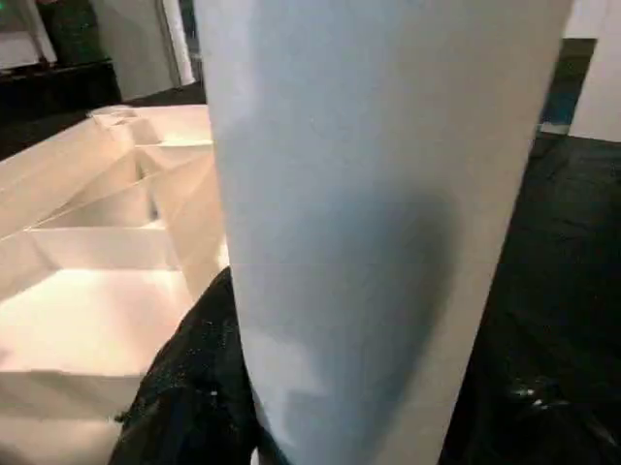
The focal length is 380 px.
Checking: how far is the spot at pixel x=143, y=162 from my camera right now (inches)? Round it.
The depth is 15 inches.
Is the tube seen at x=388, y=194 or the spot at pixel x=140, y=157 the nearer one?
Should be the tube seen at x=388, y=194.
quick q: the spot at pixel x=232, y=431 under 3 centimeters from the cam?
No
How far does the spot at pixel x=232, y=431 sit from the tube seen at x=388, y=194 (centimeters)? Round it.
Around 6 centimeters.
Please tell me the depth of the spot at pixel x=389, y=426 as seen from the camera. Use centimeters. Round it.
About 7 centimeters from the camera.
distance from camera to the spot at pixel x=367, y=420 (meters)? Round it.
That's 0.07 meters.
